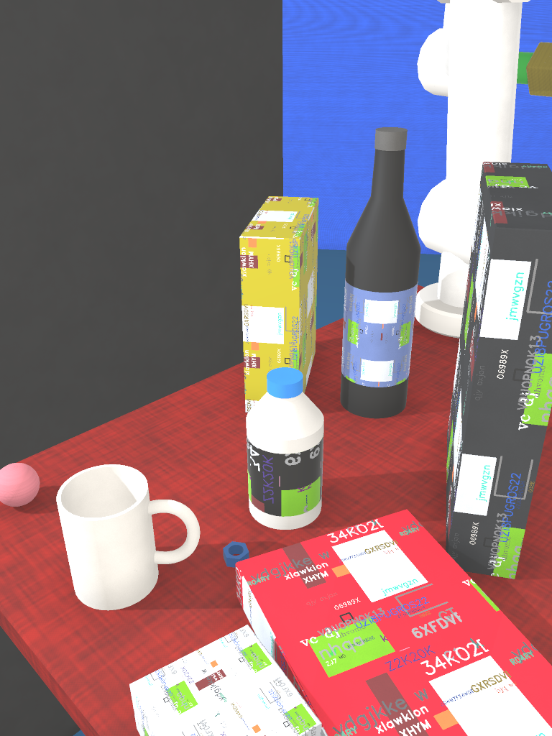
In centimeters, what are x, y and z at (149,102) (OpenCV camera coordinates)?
(-18.9, -39.9, 102.2)

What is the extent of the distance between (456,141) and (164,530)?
587mm

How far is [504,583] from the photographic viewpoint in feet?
1.772

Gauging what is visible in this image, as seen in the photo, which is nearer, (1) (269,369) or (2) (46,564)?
(2) (46,564)

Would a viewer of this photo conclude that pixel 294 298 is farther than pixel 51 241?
No

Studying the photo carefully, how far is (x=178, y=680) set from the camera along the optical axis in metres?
0.415

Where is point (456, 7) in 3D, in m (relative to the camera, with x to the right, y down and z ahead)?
(0.205, -0.411, 0.775)

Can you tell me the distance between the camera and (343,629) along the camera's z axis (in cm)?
45.8

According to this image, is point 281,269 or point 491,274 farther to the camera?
point 281,269

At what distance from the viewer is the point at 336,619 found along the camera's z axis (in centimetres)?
46.6

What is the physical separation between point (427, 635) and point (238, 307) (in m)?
0.912

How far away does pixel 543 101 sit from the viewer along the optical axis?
11.553ft

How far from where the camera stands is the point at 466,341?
58.0cm

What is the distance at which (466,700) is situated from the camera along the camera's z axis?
0.411 m

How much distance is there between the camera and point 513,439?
486mm

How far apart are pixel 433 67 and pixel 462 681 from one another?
3.224ft

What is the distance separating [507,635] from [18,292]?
31.21 inches
